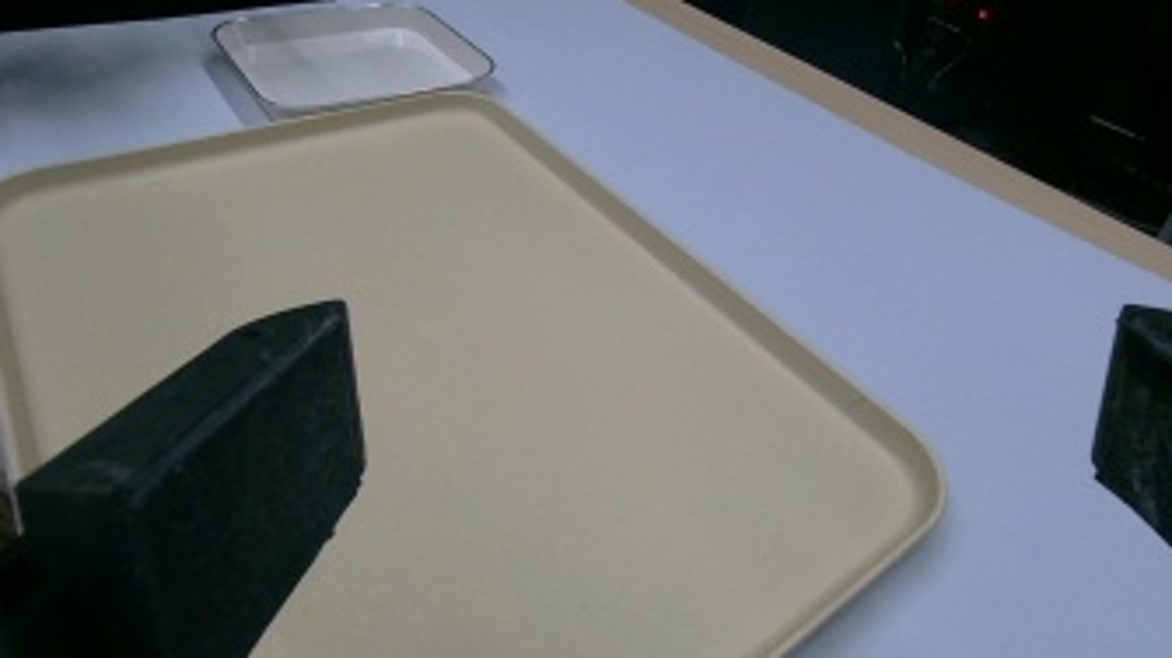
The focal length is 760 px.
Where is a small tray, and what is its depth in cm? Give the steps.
Location: (334, 57)
Edge pixels: (240, 70), (458, 38)
Apparent size = √((458 − 240)² + (70 − 38)²) = 220 px
Actual size ≈ 14.7 cm
Distance = focal length × actual size ÷ apparent size = 760 × 14.7 ÷ 220 = 50.8 cm
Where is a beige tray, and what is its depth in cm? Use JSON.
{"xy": [648, 491], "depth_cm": 27.1}
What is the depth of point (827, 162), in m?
0.492
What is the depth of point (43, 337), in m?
0.294
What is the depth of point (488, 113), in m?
0.474
